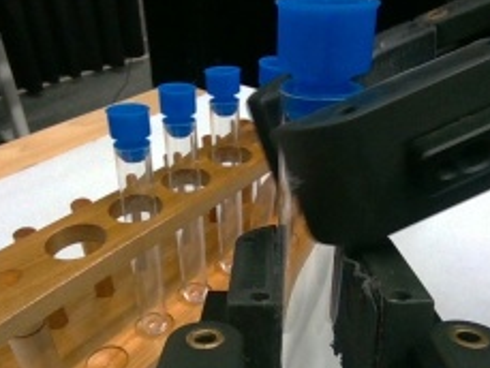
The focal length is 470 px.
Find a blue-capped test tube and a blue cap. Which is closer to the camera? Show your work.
Blue-capped test tube: at (133, 208), depth ≈ 19.7 cm
Blue cap: at (326, 22), depth ≈ 5.9 cm
Compare the depths: 5.9 < 19.7
Answer: blue cap
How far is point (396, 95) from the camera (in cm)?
6.6
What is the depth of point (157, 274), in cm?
21.9
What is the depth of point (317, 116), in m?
0.069
